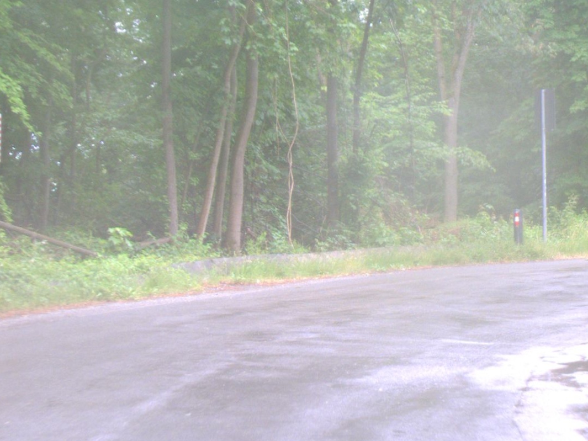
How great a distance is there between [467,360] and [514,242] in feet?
63.1

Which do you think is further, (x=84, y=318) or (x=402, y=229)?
(x=402, y=229)

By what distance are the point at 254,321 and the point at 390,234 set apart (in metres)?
17.3

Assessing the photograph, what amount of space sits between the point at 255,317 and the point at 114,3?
21.6 m

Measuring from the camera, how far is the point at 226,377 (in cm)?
1549

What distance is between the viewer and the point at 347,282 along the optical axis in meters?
29.0

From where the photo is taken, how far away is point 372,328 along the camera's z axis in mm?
20726

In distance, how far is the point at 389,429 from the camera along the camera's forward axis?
12402 mm

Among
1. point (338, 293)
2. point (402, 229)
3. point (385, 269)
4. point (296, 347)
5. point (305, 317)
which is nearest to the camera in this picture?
point (296, 347)

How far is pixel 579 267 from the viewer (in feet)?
107

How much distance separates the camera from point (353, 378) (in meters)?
15.8

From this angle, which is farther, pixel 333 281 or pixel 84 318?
pixel 333 281

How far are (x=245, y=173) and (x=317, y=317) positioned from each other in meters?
19.9

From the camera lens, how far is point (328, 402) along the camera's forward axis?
13.9 metres

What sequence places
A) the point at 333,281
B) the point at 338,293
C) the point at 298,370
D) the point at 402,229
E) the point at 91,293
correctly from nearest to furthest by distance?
the point at 298,370 → the point at 91,293 → the point at 338,293 → the point at 333,281 → the point at 402,229

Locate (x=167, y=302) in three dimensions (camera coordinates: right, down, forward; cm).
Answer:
(-164, 105, 2440)

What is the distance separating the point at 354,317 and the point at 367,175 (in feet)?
69.6

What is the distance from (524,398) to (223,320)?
7.35 m

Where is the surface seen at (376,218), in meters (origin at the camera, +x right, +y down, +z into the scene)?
(1.90, -0.03, 43.38)

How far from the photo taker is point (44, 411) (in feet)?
41.0

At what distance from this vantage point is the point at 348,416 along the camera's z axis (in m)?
13.0

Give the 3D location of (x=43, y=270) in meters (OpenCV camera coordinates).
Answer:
(-3.26, 0.64, 24.57)
